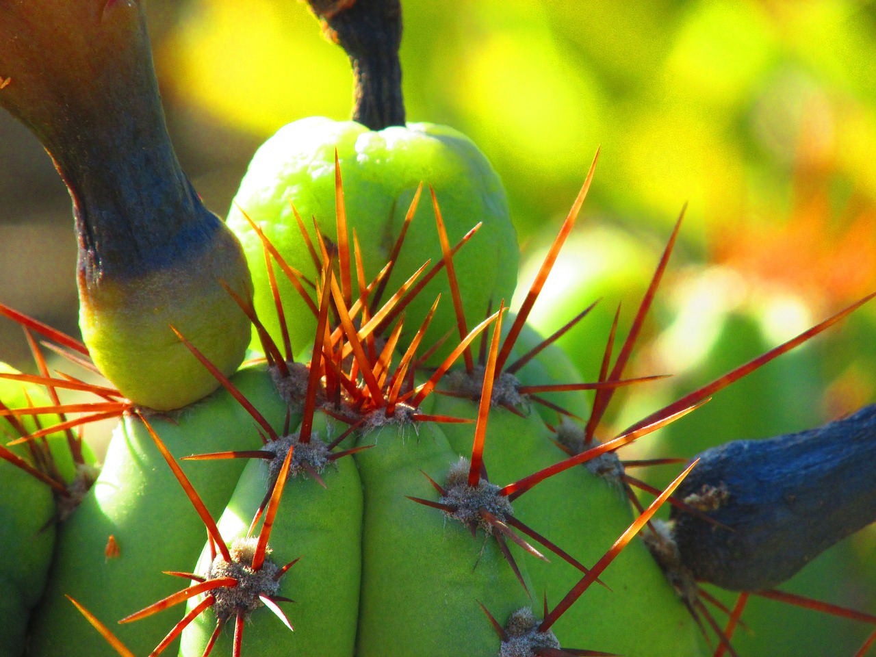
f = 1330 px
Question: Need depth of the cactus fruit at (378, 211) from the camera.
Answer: 16.8 cm

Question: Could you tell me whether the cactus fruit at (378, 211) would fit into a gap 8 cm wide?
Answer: Yep

